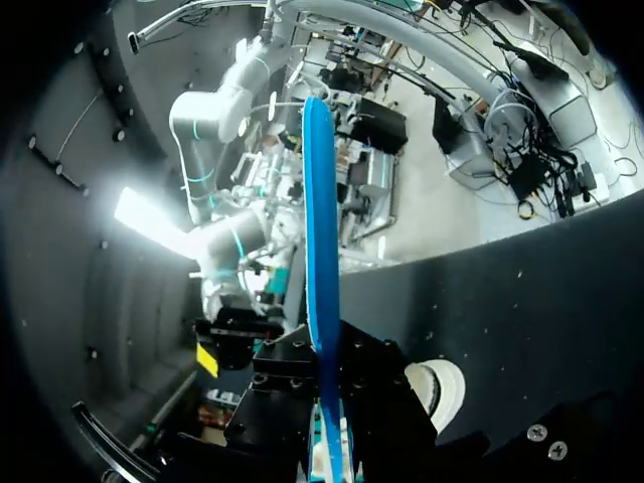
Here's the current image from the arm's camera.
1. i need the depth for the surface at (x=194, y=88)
The z-distance from the camera to the surface at (x=194, y=88) is 219 cm.
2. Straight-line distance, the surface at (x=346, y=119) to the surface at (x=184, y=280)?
The actual distance between the surface at (x=346, y=119) and the surface at (x=184, y=280) is close to 449 cm.
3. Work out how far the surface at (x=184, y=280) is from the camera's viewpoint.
Measured from the camera, the surface at (x=184, y=280) is 398 cm away.
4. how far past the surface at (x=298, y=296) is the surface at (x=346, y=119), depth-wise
Seen from the camera, the surface at (x=346, y=119) lies further off than the surface at (x=298, y=296) by about 41 cm.
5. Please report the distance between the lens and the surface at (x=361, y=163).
The depth of the surface at (x=361, y=163) is 197 cm.
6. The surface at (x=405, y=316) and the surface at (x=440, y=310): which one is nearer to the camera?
The surface at (x=405, y=316) and the surface at (x=440, y=310) differ in depth, and the closer of them is the surface at (x=440, y=310).
